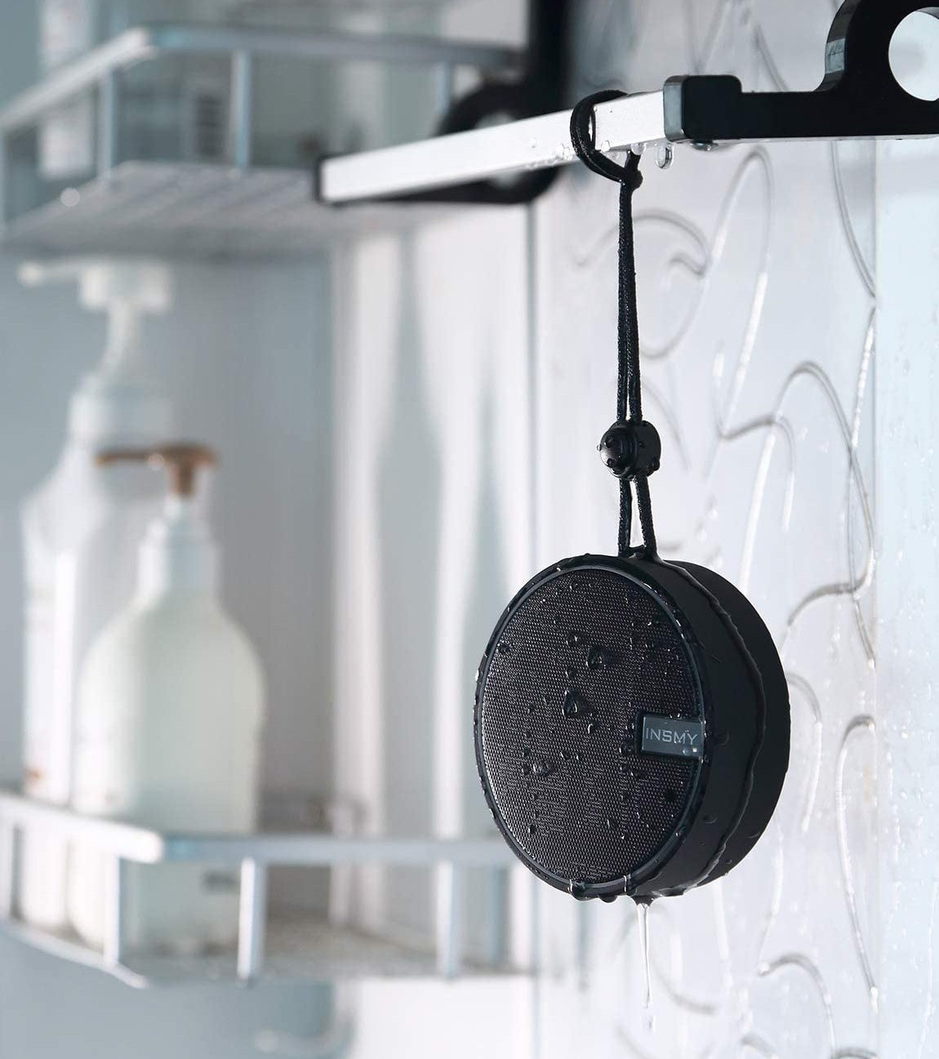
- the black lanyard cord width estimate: 0.005m
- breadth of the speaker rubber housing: 0.086m
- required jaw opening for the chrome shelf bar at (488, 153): 0.013m
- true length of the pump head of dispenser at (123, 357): 0.074m
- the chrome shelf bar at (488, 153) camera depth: 0.675m
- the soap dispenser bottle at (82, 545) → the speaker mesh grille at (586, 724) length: 0.361m
